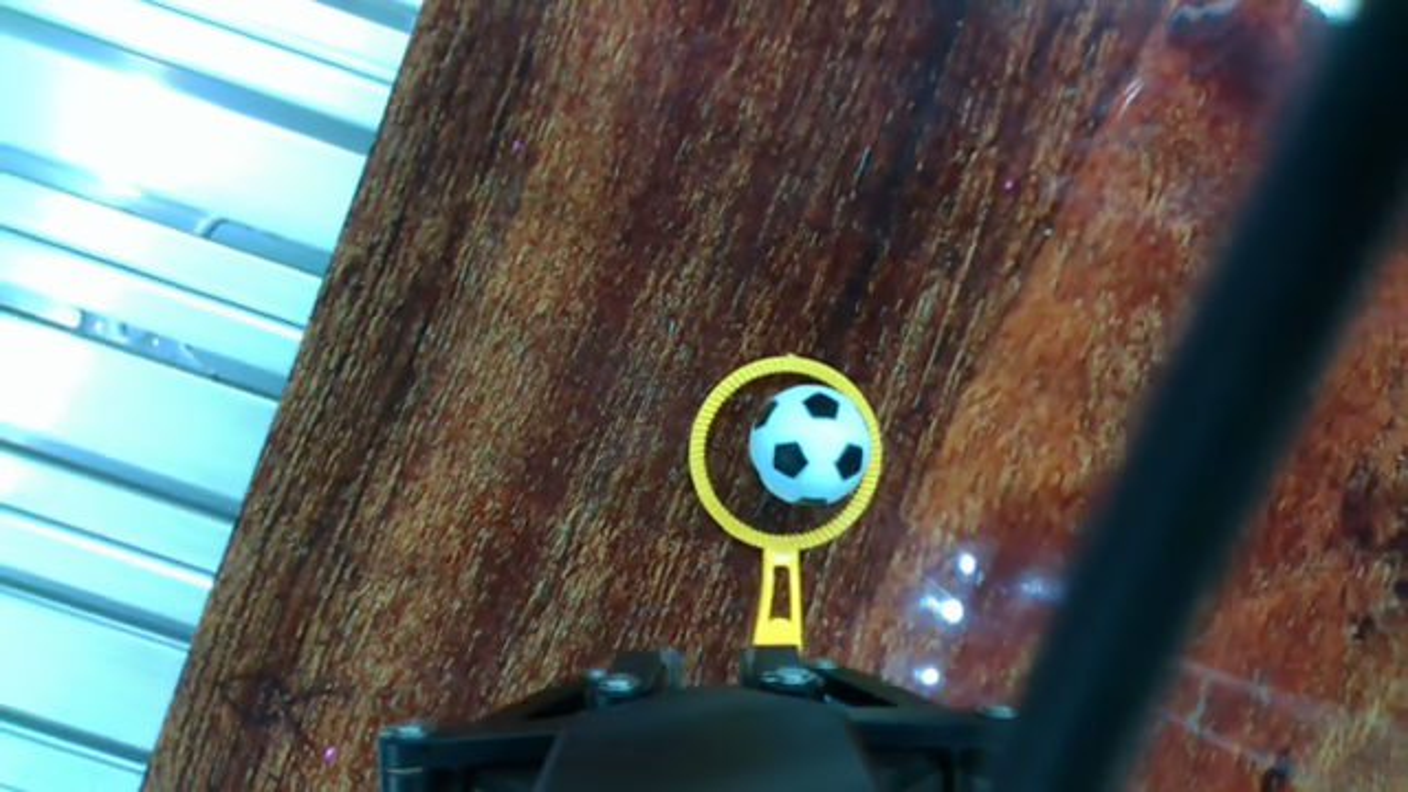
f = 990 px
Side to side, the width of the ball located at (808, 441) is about 3.3 centimetres.
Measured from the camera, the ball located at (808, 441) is 27.8 centimetres away.
